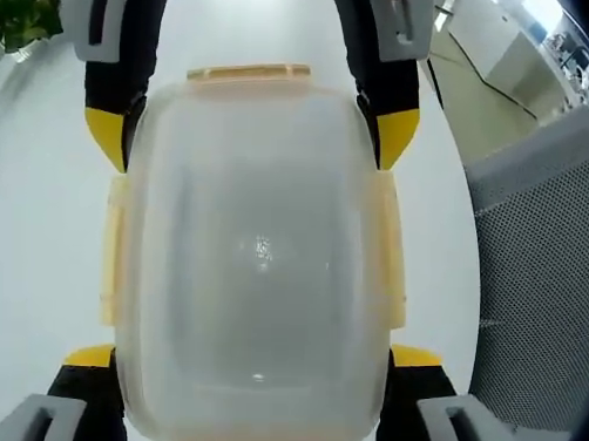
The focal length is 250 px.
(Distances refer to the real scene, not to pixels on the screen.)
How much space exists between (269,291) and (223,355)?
5.2 centimetres

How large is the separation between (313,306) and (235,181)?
95mm

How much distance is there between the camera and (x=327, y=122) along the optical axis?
6.95 inches

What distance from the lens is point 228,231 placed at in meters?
0.15

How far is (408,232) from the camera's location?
172 millimetres

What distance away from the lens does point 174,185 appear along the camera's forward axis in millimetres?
149

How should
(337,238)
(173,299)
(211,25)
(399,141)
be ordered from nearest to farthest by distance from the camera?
(399,141), (173,299), (337,238), (211,25)

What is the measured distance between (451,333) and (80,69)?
0.51 metres

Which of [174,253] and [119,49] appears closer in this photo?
[119,49]

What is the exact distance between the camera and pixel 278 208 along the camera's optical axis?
0.526 ft

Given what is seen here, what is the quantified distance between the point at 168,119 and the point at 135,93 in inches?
3.06

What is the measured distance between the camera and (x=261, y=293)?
14.7 cm

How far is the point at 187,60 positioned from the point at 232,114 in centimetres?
11.7

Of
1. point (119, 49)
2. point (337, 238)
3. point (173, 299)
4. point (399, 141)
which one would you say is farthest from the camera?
point (337, 238)

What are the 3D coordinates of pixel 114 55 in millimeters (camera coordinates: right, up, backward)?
(-63, 63, -58)

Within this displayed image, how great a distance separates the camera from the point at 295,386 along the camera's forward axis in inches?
5.33

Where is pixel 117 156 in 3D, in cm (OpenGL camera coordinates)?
(-8.5, 3.3, -9.6)

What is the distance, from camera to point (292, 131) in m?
0.17

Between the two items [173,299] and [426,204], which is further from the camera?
[426,204]

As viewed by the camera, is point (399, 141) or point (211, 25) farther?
point (211, 25)

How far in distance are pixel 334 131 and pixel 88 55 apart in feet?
0.53

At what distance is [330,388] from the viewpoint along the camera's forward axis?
13.5 cm

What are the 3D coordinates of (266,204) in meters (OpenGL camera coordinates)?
(-0.018, 0.010, -0.159)
